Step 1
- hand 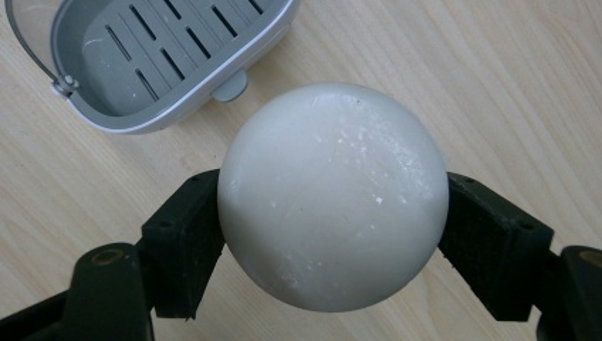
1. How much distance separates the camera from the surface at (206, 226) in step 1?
From the lens, the surface at (206, 226) in step 1 is about 78 millimetres away.
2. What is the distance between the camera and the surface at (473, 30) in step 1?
The depth at the surface at (473, 30) in step 1 is 192 millimetres.
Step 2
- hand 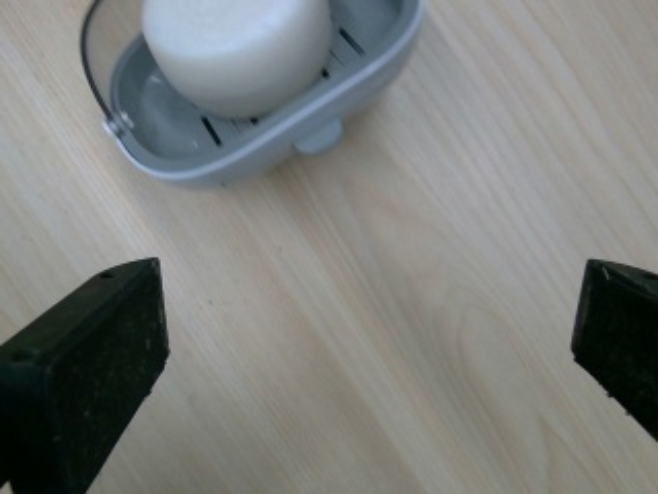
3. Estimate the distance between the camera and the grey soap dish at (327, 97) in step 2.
Measured from the camera, the grey soap dish at (327, 97) in step 2 is 159 millimetres away.
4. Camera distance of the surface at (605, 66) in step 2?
Relative to the camera, the surface at (605, 66) in step 2 sits at a depth of 223 millimetres.
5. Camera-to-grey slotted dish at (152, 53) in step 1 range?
The depth at the grey slotted dish at (152, 53) in step 1 is 154 millimetres.
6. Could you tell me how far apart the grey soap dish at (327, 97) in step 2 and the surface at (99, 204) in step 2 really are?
Between the grey soap dish at (327, 97) in step 2 and the surface at (99, 204) in step 2, the distance is 128 millimetres.
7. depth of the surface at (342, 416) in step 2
The camera sees the surface at (342, 416) in step 2 at a depth of 223 millimetres.
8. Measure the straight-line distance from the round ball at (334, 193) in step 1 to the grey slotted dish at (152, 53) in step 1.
The round ball at (334, 193) in step 1 and the grey slotted dish at (152, 53) in step 1 sit about 133 millimetres from each other.
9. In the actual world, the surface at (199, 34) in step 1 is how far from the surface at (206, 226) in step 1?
A straight line from the surface at (199, 34) in step 1 to the surface at (206, 226) in step 1 would be 113 millimetres long.
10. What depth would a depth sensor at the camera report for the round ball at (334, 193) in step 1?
The round ball at (334, 193) in step 1 appears at a camera distance of 71 millimetres.
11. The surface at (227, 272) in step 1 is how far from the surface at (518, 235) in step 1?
The surface at (227, 272) in step 1 lies at a distance from the surface at (518, 235) in step 1 of about 182 millimetres.
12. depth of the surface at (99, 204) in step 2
From where the picture was taken, the surface at (99, 204) in step 2 is about 215 millimetres away.
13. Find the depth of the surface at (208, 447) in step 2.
Looking through the camera, the surface at (208, 447) in step 2 is about 221 millimetres away.
